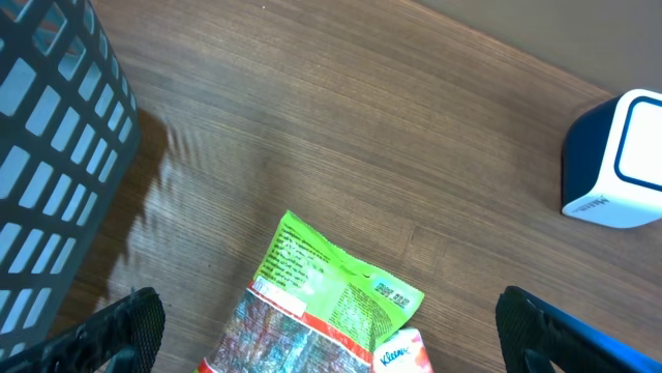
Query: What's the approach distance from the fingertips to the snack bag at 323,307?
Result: ~129 mm
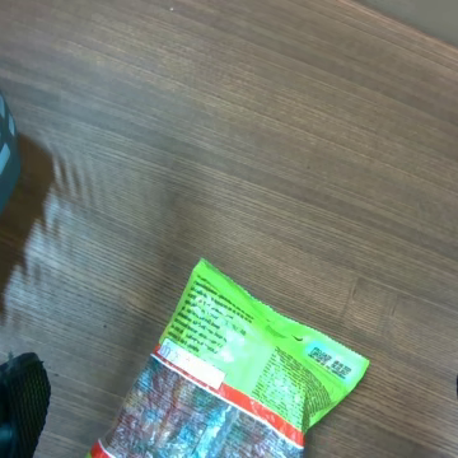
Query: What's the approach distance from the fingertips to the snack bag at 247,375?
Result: ~130 mm
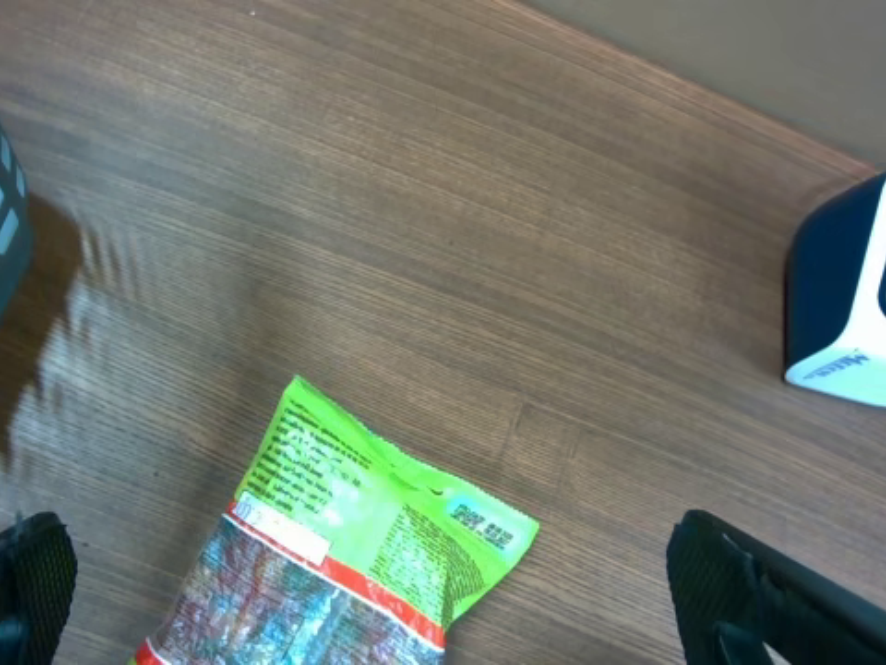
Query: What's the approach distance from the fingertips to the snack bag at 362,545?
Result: ~130 mm
